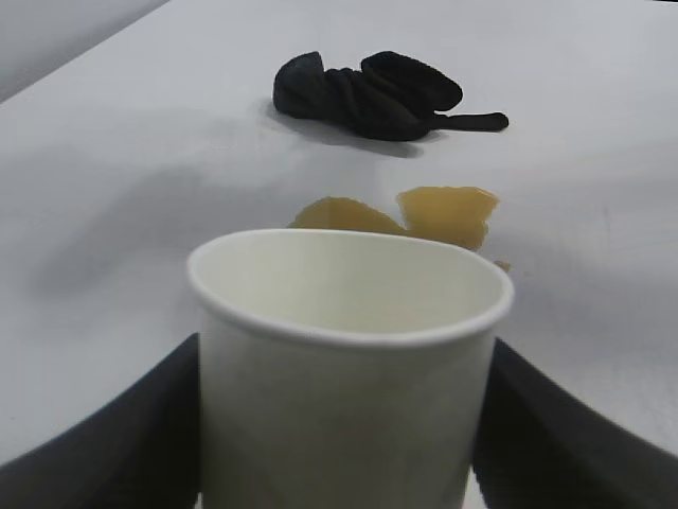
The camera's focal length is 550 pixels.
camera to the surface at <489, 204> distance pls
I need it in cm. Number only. 27.7
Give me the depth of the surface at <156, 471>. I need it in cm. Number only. 8.2
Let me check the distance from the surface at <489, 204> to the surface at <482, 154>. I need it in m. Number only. 0.048
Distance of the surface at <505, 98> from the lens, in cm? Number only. 38.0
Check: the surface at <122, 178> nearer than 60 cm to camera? yes
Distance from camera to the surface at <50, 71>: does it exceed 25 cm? yes
